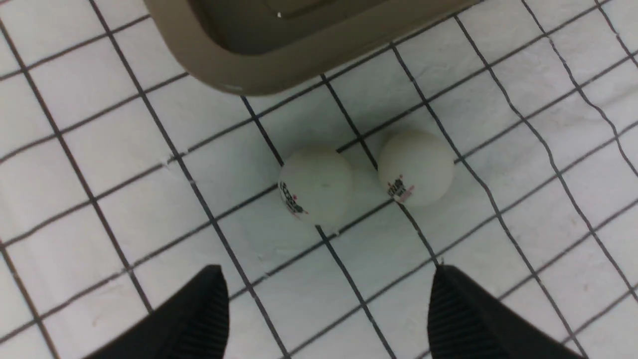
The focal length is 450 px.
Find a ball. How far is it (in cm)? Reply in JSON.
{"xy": [417, 156], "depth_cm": 22.9}
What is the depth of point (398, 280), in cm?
25.2
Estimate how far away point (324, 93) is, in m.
0.27
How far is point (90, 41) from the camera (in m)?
0.26
